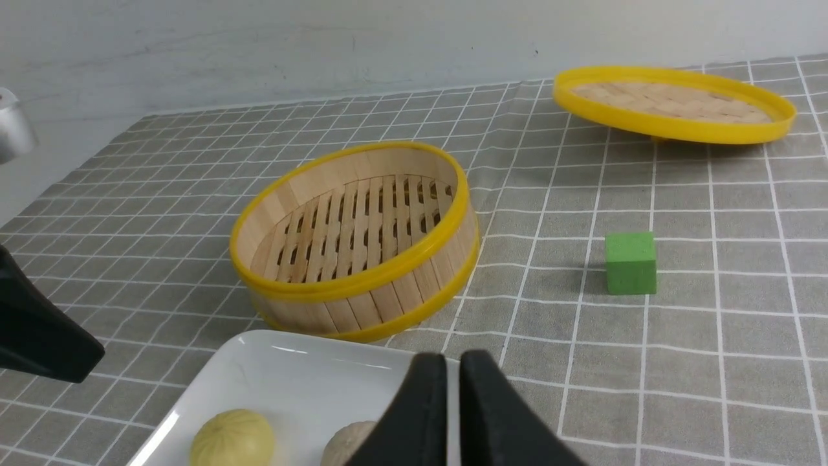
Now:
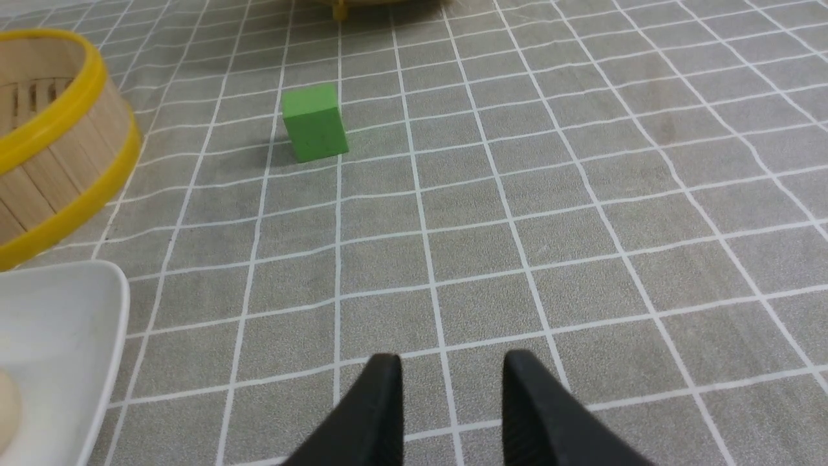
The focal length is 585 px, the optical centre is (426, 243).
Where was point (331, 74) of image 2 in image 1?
[644, 203]
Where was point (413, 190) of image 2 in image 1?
[715, 352]
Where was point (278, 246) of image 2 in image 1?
[588, 376]
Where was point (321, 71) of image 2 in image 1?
[634, 198]
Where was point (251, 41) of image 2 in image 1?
[571, 154]
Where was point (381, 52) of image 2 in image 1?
[695, 186]
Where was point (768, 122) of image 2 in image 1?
out of view
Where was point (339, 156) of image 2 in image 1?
[646, 297]
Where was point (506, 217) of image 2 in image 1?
[810, 408]
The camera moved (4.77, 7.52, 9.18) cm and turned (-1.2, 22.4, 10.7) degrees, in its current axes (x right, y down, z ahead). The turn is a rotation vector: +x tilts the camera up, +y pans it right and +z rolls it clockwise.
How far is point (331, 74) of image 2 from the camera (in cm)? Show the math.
Match in image 1: (644, 203)
Lens distortion: small
Corrected for the turn = (644, 203) rotated by (1.2, -22.4, -10.7) degrees = (396, 177)
Disparity in y = 177 − 74 = 103 px
Pixels from centre = 177 − 243 = -66 px
Depth = (focal length × move down − pixels from centre × move ahead) ÷ disparity = (585 × 7.52 − (-66) × 9.18) ÷ 103 = (4399.2 − (-605.88)) ÷ 103 = 5005.08 ÷ 103 = 48.6 cm
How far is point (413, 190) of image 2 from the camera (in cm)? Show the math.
Match in image 1: (715, 352)
Lens distortion: small
Corrected for the turn = (715, 352) rotated by (1.2, -22.4, -10.7) degrees = (478, 299)
Disparity in y = 299 − 190 = 109 px
Pixels from centre = 299 − 243 = 56 px
Depth = (focal length × move down − pixels from centre × move ahead) ÷ disparity = (585 × 7.52 − 56 × 9.18) ÷ 109 = (4399.2 − 514.08) ÷ 109 = 3885.12 ÷ 109 = 35.6 cm
